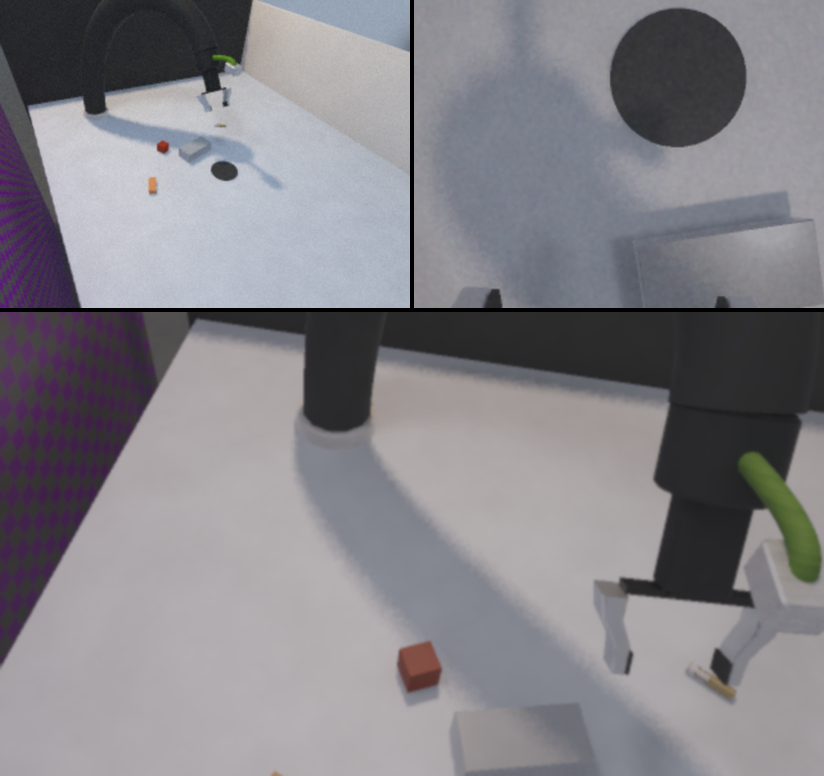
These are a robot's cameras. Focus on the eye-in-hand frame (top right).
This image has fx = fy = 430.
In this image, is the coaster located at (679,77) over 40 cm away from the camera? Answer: No
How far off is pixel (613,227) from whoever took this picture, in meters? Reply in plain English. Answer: In this image, the depth of pixel (613,227) is roughly 0.277 m.
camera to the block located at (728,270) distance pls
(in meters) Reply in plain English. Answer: Relative to the camera, the block located at (728,270) sits at a depth of 0.242 m.
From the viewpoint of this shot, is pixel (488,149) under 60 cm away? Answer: Yes
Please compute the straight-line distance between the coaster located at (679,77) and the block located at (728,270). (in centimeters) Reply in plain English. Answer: The direct distance between the coaster located at (679,77) and the block located at (728,270) works out to 12.4 cm.
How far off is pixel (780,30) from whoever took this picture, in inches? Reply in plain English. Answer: Looking through the camera, pixel (780,30) is about 11.6 in away.
